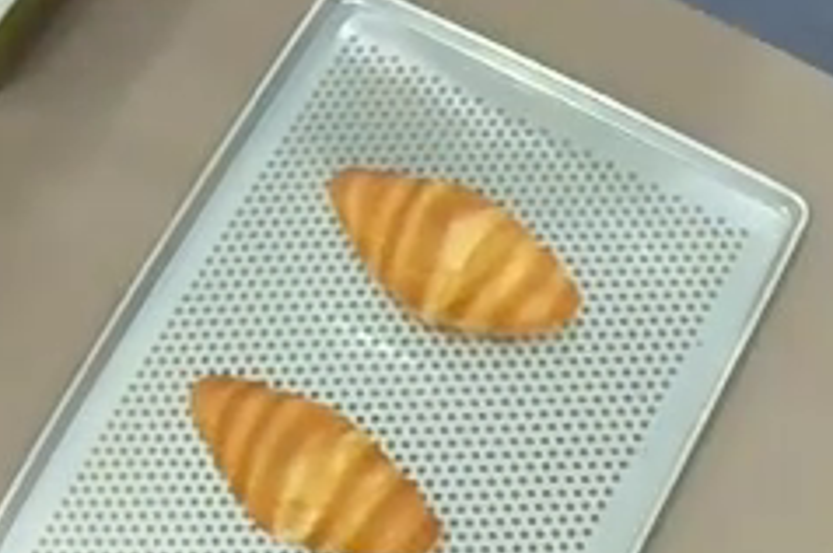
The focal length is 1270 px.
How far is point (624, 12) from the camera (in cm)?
73.1
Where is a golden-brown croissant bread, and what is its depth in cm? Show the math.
Position in the image: (313, 481)
Opposite edges: (257, 523), (351, 429)
Span in the image = √((351 - 257)² + (523 - 429)²) = 133 px
Actual span ≈ 6.7 cm
Depth = focal length · actual span / span in the image = 1270 · 6.7 / 133 = 64.0 cm
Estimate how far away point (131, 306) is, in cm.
67.2
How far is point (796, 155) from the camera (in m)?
0.71
